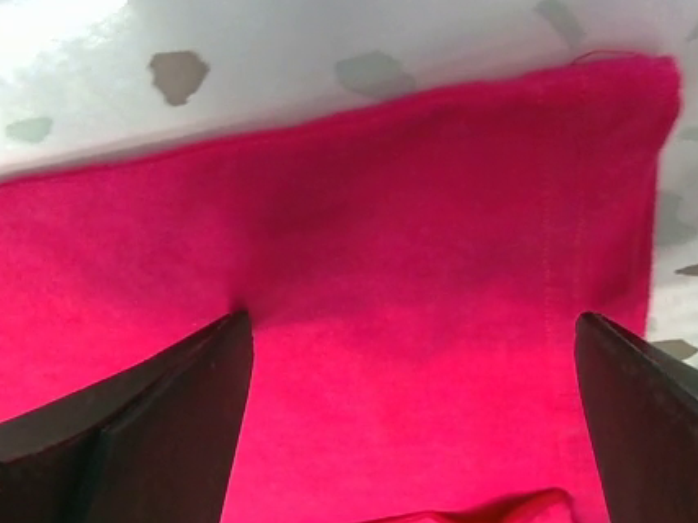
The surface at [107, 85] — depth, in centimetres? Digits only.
10.5
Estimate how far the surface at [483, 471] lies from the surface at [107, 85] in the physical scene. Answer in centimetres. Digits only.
19.2
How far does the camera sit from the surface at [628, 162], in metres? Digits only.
0.115
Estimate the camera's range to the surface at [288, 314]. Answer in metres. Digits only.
0.154
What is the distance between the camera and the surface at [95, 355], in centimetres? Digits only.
16.6
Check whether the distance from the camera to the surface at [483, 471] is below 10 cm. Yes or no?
No
